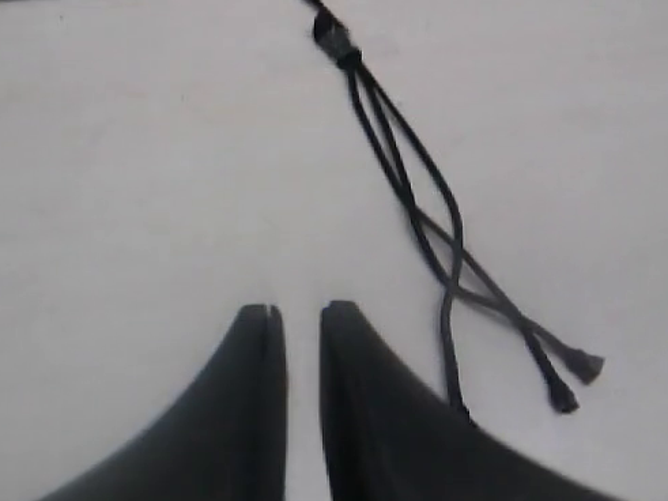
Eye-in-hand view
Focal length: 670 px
distance between the spot at pixel column 34, row 302 and the spot at pixel column 449, row 63 (mm) = 436
direct distance the spot at pixel column 365, row 274–the spot at pixel column 543, row 68 (mm) = 330
the spot at pixel column 449, row 63-the spot at pixel column 657, row 364 closer to camera = spot at pixel column 657, row 364
